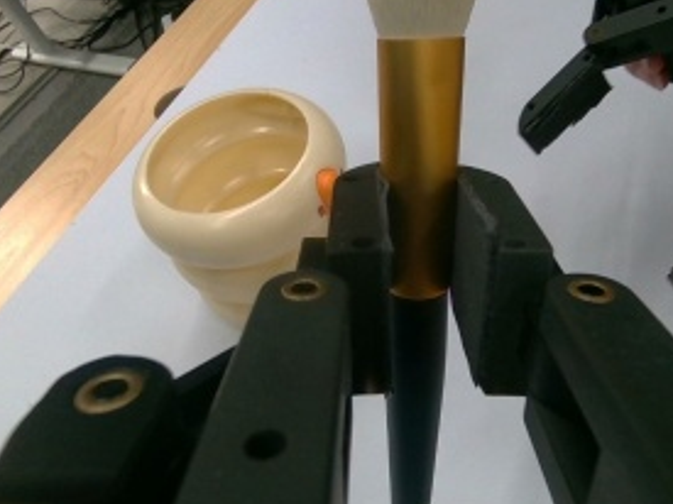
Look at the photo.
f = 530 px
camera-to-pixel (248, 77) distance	0.446 meters
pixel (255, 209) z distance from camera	0.228 meters
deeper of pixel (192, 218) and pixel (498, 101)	pixel (498, 101)
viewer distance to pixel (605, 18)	0.196 meters
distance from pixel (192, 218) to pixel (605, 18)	0.184 meters
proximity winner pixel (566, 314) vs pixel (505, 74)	pixel (566, 314)
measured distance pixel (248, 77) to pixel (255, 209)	0.255 meters
